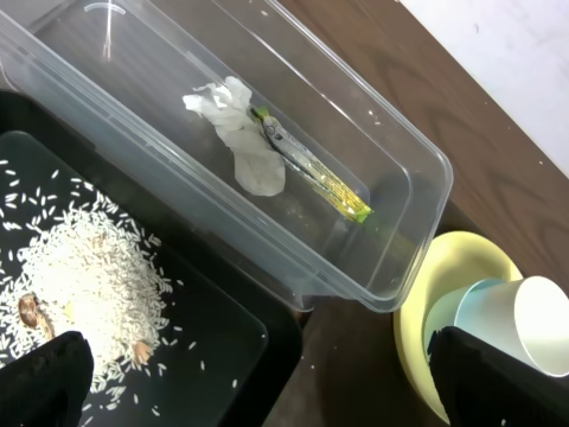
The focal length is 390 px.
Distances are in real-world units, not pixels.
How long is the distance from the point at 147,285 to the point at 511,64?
0.478m

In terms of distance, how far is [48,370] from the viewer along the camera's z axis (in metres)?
0.075

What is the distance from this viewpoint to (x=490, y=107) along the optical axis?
0.507 metres

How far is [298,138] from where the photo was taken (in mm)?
350

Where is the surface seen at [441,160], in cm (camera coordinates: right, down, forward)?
(11.3, -3.8, 28.6)

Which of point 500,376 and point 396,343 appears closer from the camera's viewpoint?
point 500,376

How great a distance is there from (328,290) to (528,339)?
0.183 meters

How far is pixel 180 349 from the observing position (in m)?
0.273

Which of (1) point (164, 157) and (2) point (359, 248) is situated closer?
(1) point (164, 157)

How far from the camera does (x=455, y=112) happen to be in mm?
476

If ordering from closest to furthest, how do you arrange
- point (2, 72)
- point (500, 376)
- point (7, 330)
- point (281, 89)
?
point (500, 376) < point (7, 330) < point (2, 72) < point (281, 89)

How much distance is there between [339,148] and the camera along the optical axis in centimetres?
34.9

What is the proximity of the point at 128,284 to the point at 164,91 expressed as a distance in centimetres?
15.8

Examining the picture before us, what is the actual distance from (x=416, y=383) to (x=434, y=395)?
21 mm

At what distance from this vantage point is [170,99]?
1.028ft

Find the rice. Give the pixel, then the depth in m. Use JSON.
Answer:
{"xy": [89, 285], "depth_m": 0.253}

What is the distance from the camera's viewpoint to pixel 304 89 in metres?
0.317

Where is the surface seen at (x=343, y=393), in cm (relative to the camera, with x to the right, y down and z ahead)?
(4.8, 14.9, 32.2)
